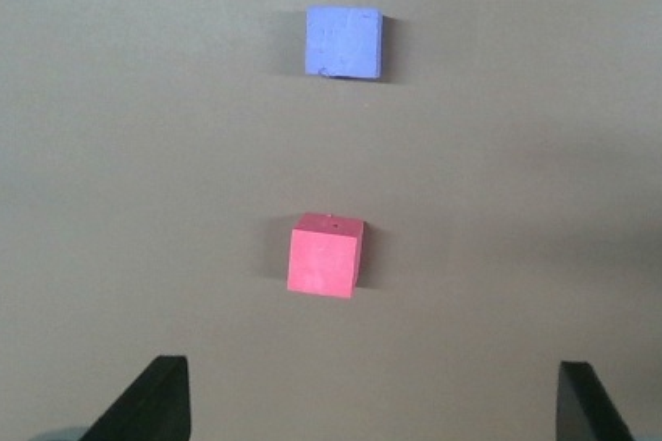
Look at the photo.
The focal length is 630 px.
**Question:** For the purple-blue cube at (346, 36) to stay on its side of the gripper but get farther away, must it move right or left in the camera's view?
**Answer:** left

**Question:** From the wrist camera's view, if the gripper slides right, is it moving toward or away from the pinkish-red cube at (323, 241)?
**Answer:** away from

